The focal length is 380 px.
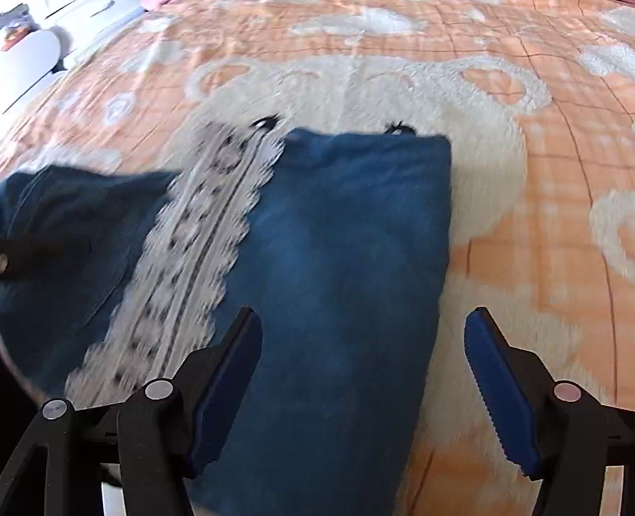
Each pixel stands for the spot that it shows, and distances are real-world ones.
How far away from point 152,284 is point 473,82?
0.967ft

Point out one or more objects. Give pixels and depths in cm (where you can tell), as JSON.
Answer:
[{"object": "white lace strip", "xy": [199, 256]}, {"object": "blue denim pants", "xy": [337, 273], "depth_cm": 18.6}]

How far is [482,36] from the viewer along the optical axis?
330 mm

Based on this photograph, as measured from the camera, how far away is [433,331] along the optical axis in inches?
6.25

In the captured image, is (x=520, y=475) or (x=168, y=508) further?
(x=520, y=475)

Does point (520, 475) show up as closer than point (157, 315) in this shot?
Yes

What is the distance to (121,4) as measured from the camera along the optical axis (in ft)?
4.080

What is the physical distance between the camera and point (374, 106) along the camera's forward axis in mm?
290

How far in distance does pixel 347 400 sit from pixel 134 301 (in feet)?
0.437

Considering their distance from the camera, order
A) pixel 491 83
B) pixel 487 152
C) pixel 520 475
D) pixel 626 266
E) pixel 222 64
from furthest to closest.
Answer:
1. pixel 222 64
2. pixel 491 83
3. pixel 487 152
4. pixel 626 266
5. pixel 520 475

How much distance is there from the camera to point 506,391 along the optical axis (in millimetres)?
78

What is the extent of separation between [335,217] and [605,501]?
195 millimetres

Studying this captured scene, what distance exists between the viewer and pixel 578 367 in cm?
13.6

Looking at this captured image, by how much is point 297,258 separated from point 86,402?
0.480 feet

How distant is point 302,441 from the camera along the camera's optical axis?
142mm

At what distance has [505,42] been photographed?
31.6 centimetres

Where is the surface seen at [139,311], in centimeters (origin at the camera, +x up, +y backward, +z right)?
(-3.1, -19.8, -10.0)

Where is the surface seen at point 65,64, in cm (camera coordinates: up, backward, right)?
(72.3, -112.8, -103.2)
